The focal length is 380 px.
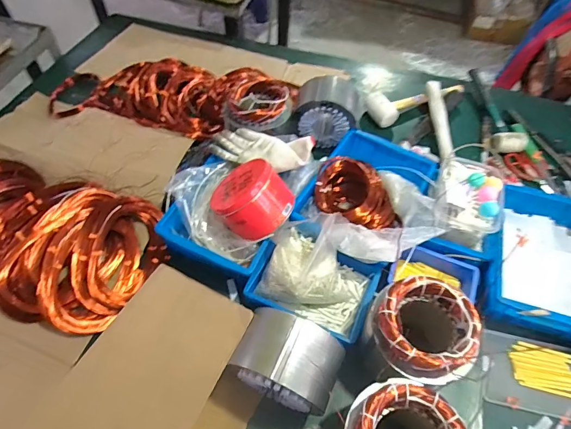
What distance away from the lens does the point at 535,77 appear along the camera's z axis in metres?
1.514

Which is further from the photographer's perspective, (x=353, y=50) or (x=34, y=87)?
(x=353, y=50)

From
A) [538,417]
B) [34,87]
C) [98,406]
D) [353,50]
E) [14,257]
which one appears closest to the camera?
[98,406]

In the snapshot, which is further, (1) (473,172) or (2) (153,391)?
(1) (473,172)

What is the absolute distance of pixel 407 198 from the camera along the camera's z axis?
2.269ft

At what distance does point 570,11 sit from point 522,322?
1.295 metres

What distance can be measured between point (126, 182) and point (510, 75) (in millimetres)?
1604

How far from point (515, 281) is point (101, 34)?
1351mm

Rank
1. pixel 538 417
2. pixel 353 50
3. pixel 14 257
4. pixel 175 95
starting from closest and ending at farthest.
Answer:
pixel 538 417 → pixel 14 257 → pixel 175 95 → pixel 353 50

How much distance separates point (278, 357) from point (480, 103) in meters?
0.924

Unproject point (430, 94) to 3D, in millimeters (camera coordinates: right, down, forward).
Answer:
(378, -312, 979)

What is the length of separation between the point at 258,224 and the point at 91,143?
475 millimetres

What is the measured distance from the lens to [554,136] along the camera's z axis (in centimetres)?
96.9

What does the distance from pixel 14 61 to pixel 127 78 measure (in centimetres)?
30.6

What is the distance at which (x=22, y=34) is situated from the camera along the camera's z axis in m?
1.040

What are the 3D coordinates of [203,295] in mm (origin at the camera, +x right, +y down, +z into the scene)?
(-134, 132, 615)

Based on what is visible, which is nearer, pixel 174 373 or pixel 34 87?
pixel 174 373

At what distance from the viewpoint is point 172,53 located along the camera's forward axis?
3.700ft

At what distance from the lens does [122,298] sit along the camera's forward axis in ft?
2.297

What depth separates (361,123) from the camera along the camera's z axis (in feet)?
3.289

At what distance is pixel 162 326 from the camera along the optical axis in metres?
0.597

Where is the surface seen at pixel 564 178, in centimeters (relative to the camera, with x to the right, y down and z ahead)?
(65.7, -8.5, 88.4)

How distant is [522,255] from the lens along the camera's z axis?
739 mm
